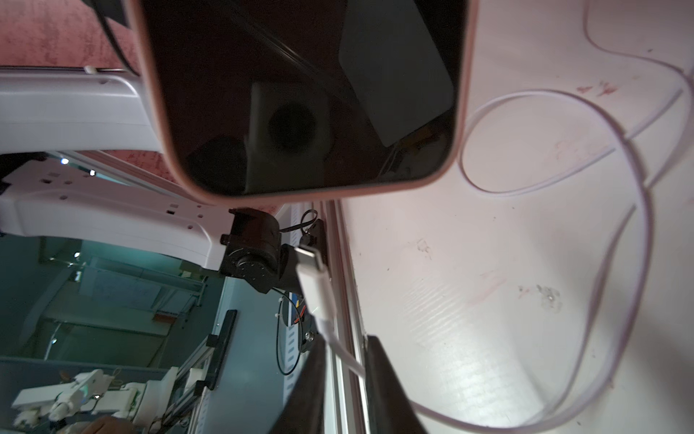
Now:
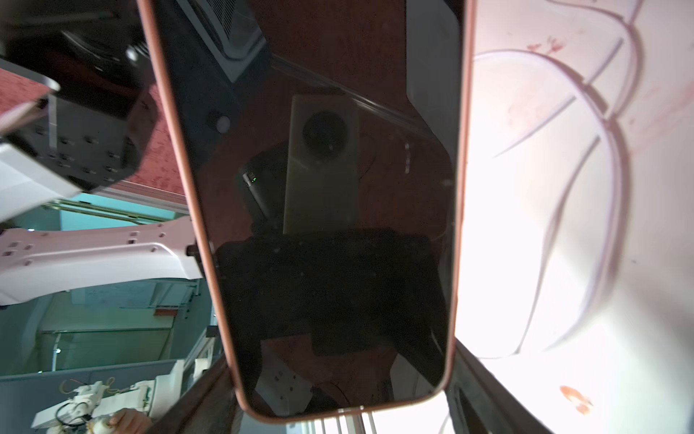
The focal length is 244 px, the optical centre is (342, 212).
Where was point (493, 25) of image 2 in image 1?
[539, 69]
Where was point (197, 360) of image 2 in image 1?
[192, 370]
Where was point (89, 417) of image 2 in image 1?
[75, 411]
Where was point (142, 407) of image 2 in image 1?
[128, 411]
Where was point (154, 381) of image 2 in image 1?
[145, 385]
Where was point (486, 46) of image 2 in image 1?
[532, 86]
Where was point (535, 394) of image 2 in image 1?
out of view
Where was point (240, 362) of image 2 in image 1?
moved
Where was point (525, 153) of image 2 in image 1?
[573, 187]
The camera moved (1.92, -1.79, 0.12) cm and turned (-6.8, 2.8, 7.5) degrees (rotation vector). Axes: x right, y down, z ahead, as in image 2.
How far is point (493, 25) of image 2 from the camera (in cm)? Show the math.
In image 1: (539, 69)
Lens distortion: small, but non-square pixels can throw off triangulation
Depth ≈ 21.3 cm
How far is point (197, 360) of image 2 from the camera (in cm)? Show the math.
In image 1: (192, 370)
Lens distortion: small, but non-square pixels can throw off triangulation
Depth ≈ 71.6 cm
